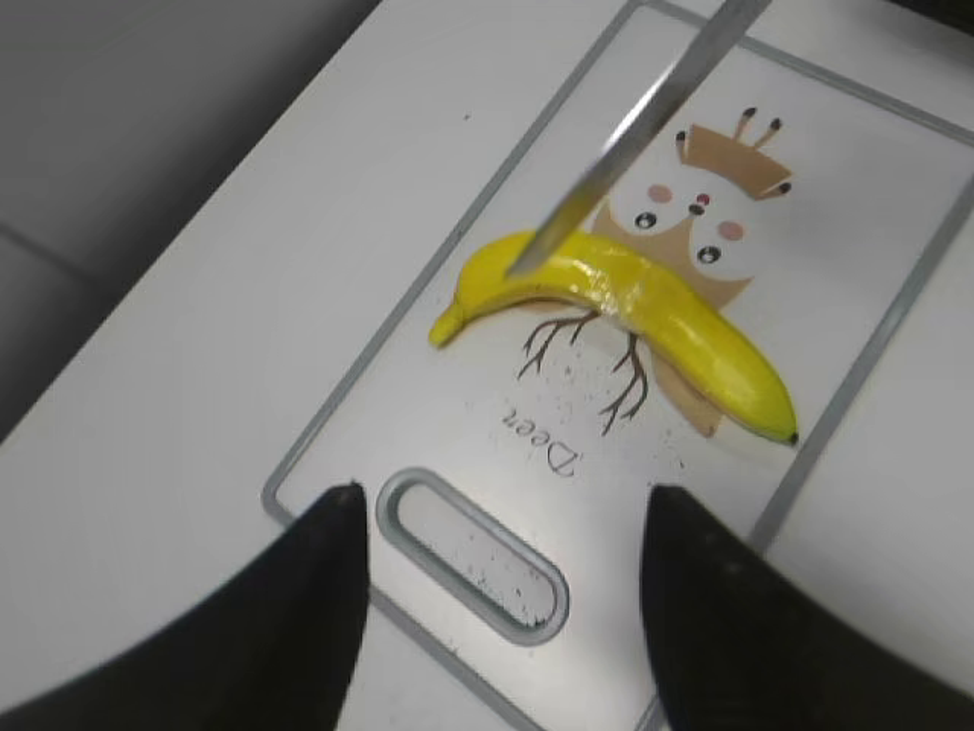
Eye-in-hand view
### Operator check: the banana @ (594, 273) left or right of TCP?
Right

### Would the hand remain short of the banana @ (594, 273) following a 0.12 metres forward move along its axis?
Yep

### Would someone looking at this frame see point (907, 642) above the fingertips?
Nope

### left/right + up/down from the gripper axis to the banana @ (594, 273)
Right by 0.046 metres, down by 0.023 metres

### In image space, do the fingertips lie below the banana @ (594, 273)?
Yep

